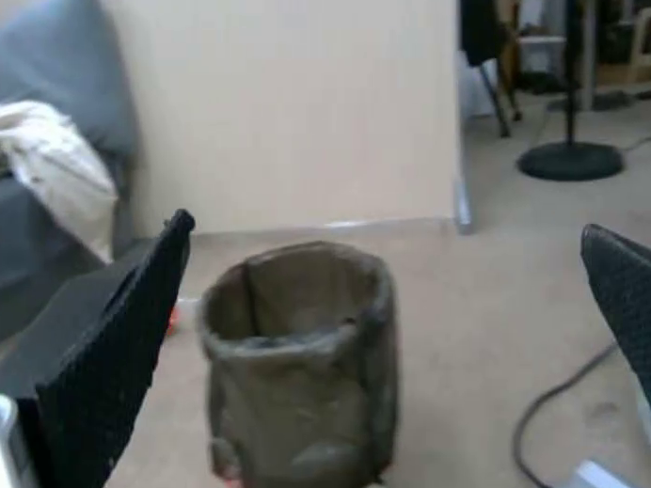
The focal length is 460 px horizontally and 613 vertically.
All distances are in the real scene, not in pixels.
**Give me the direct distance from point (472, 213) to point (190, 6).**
Approximately 1048 millimeters.

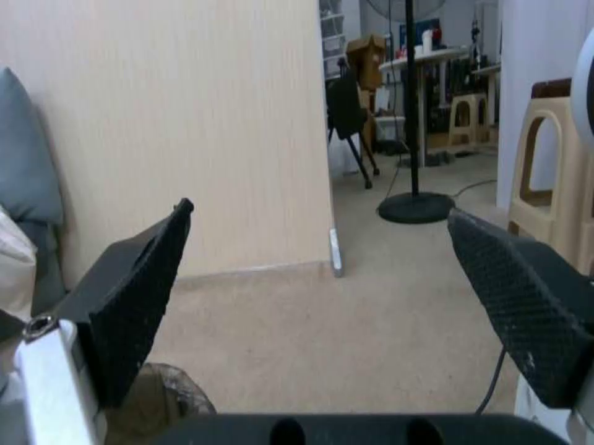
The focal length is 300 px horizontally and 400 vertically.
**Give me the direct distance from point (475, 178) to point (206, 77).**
Approximately 1801 millimeters.

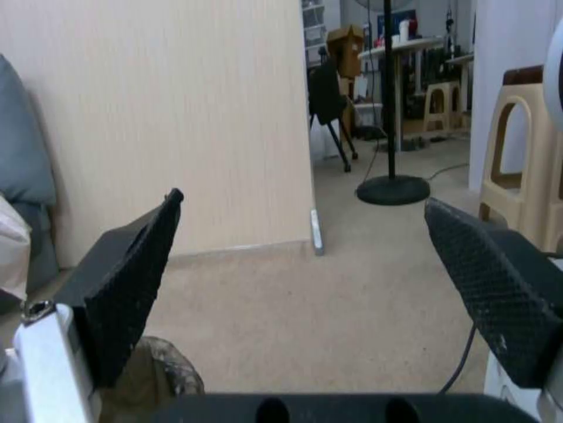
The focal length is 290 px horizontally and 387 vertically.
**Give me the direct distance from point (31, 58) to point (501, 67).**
Approximately 1972 millimeters.

